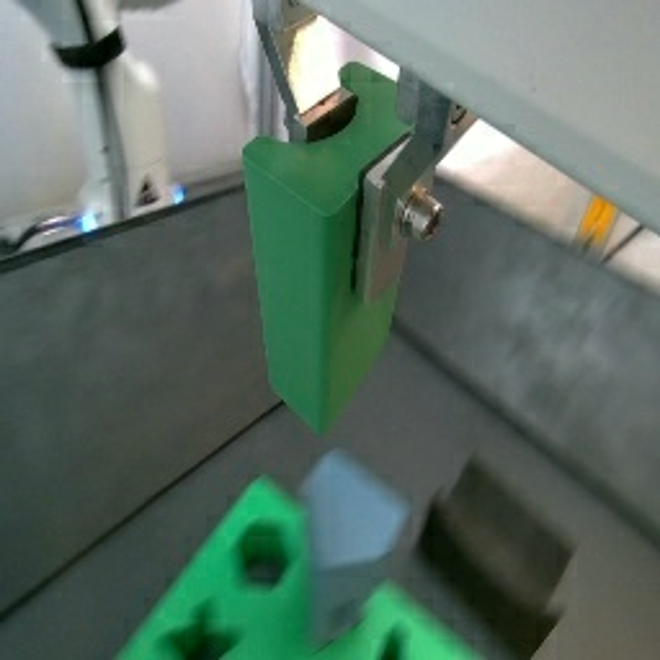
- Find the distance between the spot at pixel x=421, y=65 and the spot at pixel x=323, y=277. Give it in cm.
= 5.7
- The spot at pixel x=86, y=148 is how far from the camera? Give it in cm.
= 54.5
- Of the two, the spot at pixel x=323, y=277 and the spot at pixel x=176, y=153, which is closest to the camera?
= spot at pixel x=323, y=277
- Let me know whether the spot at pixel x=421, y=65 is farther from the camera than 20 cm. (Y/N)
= N.
